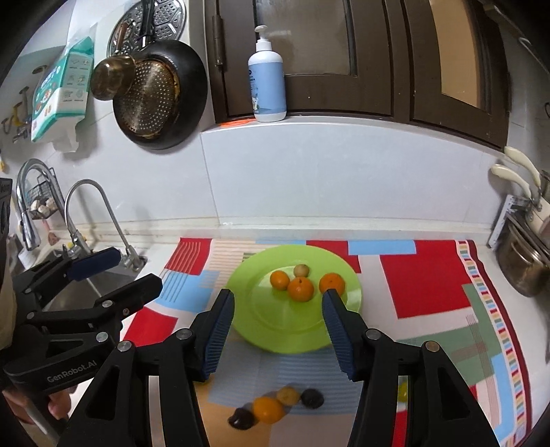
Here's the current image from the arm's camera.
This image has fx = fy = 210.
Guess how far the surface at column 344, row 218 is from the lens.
16.3 in
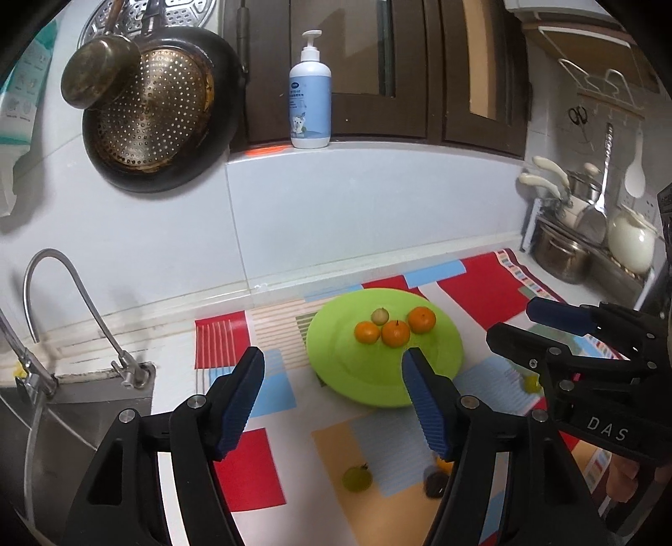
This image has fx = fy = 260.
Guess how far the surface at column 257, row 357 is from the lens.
4.3 in
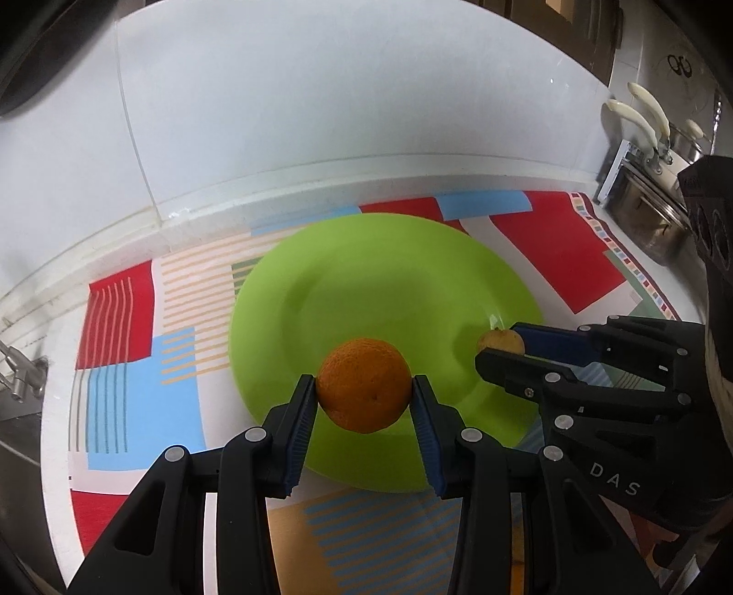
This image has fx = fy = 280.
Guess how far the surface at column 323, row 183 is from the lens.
9.4 in
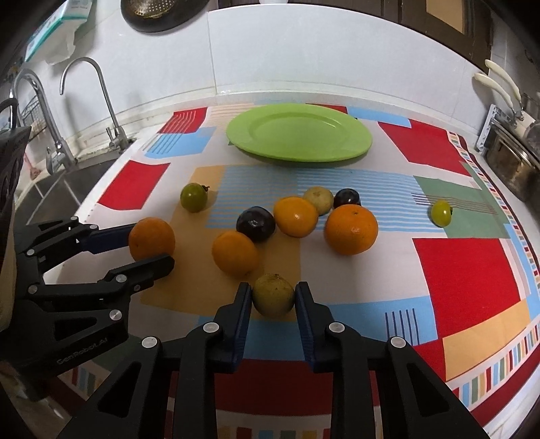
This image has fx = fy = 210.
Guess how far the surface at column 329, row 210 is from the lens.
7.4 in
